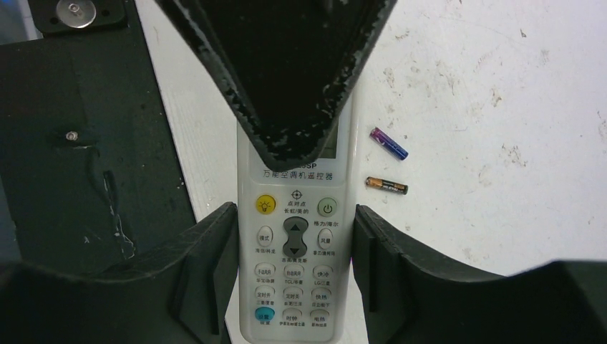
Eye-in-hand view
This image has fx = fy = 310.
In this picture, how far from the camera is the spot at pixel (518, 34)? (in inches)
14.6
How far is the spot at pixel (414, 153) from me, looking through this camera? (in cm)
32.5
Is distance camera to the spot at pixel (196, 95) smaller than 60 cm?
Yes.
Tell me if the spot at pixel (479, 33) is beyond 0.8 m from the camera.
No.
